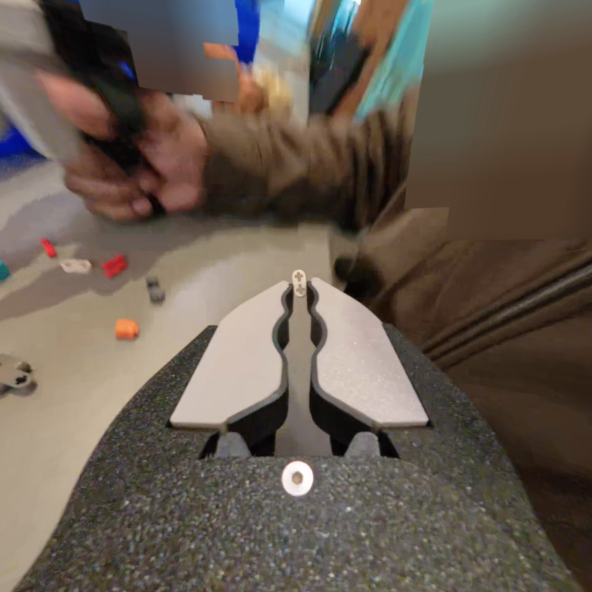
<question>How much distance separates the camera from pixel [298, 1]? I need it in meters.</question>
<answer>Approx. 4.499 m</answer>
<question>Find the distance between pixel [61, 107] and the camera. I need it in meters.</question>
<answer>Approx. 0.120 m</answer>
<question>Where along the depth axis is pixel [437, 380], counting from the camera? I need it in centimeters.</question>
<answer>Approx. 7.3 cm</answer>
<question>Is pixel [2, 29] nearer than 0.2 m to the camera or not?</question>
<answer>Yes</answer>
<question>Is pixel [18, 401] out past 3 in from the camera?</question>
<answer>Yes</answer>
